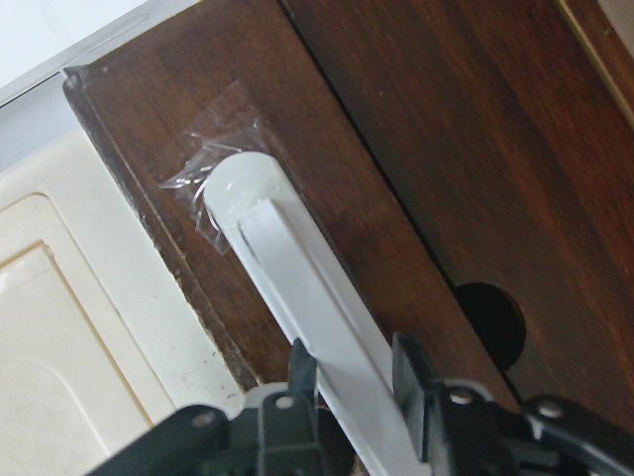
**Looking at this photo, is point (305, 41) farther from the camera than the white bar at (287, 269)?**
yes

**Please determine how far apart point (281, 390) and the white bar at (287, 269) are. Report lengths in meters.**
Looks like 0.045 meters.

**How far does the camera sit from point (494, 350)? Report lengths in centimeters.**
About 18.8 centimeters.

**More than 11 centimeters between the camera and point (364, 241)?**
yes

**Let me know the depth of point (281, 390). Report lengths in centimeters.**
Depth: 11.3 centimeters.

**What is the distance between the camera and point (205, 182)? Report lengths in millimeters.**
184 millimeters from the camera.

